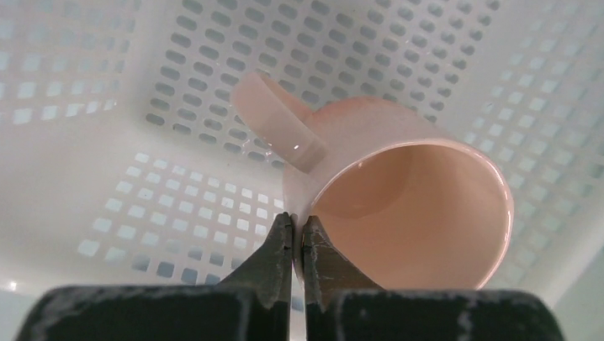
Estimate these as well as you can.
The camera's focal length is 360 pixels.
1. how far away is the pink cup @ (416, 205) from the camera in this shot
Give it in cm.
19.1 cm
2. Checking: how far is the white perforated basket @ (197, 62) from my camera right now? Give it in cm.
20.6 cm
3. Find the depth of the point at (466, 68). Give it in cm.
23.3 cm
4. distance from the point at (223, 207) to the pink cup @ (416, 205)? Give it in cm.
10.6 cm
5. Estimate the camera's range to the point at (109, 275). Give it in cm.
13.9 cm
